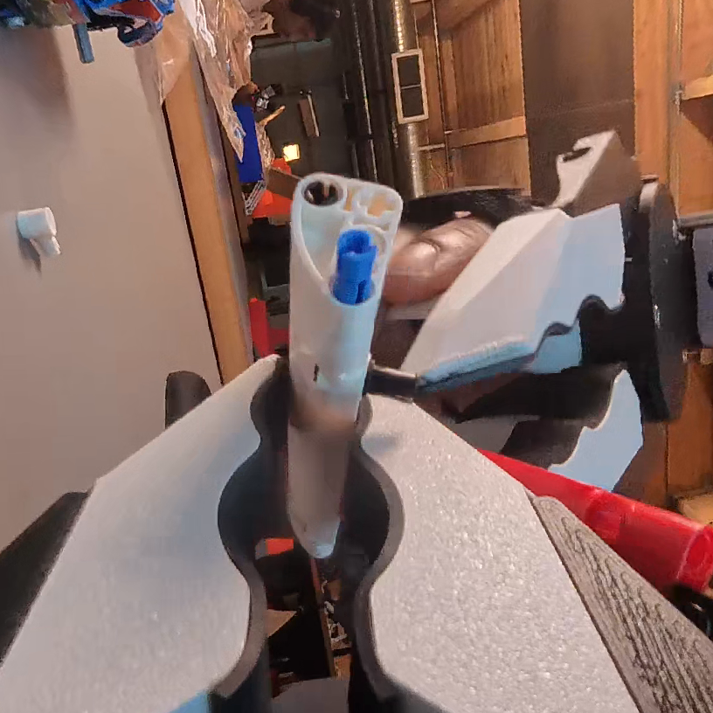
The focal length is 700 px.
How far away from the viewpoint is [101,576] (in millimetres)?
79

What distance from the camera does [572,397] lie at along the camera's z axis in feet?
0.622

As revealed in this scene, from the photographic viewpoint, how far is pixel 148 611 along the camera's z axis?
74 millimetres

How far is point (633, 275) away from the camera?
209mm

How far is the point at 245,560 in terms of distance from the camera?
10.1 cm
